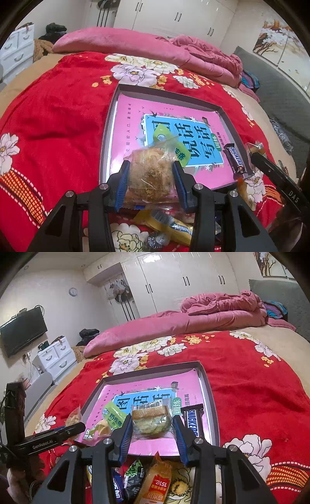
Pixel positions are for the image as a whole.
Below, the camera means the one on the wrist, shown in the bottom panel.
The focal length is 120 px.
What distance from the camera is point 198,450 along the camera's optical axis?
0.067 m

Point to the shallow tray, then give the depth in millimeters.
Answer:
(208,388), 218 millimeters

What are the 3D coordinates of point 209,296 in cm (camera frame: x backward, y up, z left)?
(-63.1, 69.6, -42.9)

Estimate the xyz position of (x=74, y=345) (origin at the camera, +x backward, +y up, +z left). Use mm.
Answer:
(-1773, 793, 1483)

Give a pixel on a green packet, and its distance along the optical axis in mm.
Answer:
(114, 416), 240 mm

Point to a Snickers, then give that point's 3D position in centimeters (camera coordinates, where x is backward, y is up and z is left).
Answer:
[193,422], at (-17.5, -5.5, -6.2)

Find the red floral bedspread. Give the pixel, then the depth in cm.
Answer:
(252, 387), 18.6 cm

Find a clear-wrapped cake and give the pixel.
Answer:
[151,420]

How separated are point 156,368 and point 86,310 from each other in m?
2.808

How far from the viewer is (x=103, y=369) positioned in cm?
49.1

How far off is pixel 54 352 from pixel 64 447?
1.528m

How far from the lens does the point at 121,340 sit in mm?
644

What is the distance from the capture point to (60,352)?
1.195 metres

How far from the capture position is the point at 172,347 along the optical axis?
0.428 metres

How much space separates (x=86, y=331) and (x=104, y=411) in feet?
7.589

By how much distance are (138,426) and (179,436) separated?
0.042 m

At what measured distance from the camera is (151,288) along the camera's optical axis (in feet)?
6.105

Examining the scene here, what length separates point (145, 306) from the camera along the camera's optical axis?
216.1 centimetres

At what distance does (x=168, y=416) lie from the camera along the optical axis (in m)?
0.112

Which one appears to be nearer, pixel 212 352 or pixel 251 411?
pixel 251 411

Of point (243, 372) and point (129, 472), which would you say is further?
point (243, 372)

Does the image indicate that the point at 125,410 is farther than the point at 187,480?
Yes
